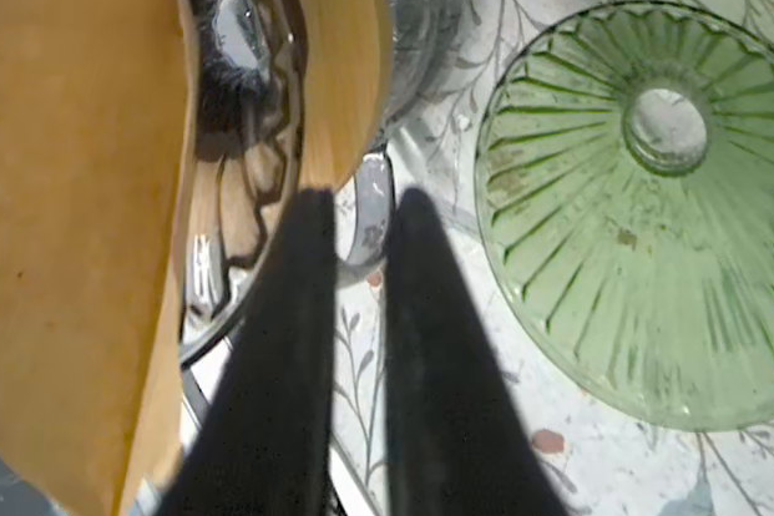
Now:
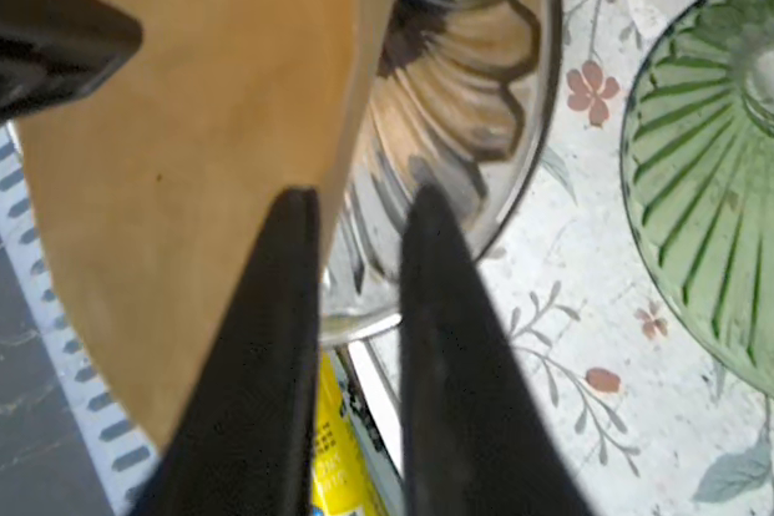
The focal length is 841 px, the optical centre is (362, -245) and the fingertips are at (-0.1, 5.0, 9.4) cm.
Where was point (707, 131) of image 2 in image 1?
[569, 181]
